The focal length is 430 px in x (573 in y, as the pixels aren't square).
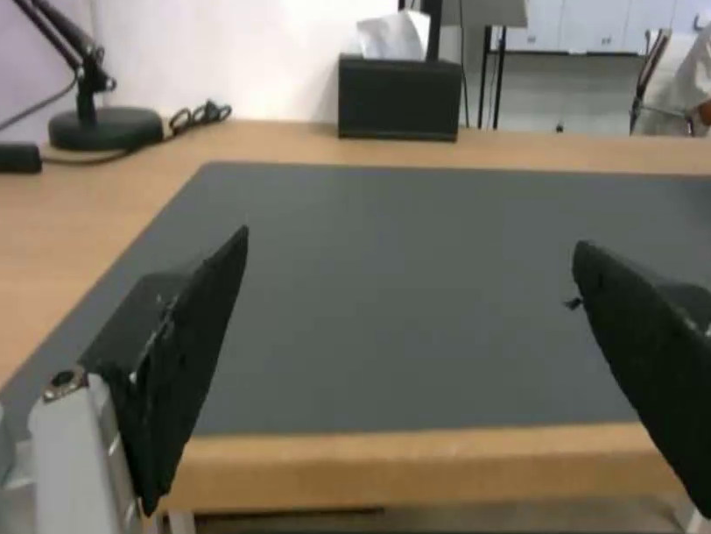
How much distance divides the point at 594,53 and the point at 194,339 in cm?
328.2

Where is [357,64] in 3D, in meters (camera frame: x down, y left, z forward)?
(-0.238, -0.004, 0.662)

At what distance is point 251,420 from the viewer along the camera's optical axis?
220 millimetres

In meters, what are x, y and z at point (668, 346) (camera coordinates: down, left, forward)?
(0.013, -0.066, 0.086)

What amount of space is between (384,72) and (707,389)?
63.9cm

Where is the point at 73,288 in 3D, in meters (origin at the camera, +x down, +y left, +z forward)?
(0.011, 0.202, 0.314)

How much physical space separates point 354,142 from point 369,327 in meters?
0.443

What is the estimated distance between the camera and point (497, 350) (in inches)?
10.48

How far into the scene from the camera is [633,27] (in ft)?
8.842

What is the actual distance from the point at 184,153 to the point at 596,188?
552 mm

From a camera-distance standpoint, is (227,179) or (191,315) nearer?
(191,315)

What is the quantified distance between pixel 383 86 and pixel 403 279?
1.334 ft

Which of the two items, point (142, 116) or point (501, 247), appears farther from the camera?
point (142, 116)

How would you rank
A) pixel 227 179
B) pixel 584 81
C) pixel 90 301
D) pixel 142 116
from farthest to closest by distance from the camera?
1. pixel 584 81
2. pixel 142 116
3. pixel 227 179
4. pixel 90 301

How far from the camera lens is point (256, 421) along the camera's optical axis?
0.723ft

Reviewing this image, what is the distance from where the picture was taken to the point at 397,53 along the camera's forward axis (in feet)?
2.313

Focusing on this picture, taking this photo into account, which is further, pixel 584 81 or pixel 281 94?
pixel 584 81

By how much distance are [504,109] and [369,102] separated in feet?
8.344

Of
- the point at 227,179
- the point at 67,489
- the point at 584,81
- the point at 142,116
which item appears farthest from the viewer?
the point at 584,81

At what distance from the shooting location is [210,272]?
10.6cm

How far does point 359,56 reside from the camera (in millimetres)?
727

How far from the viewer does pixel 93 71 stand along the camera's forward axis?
0.607 metres

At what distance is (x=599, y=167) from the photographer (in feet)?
2.018
